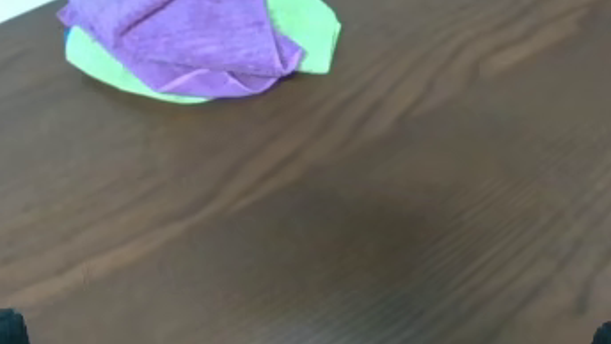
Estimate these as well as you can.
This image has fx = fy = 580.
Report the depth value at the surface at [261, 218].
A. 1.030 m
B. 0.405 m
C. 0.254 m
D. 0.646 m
B
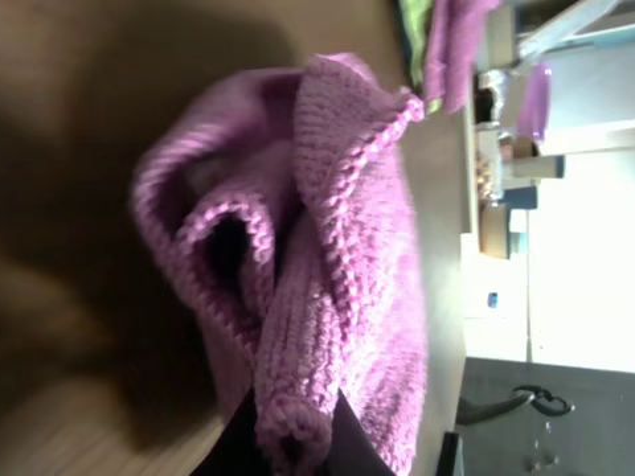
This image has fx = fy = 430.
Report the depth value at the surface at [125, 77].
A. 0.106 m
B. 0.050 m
A
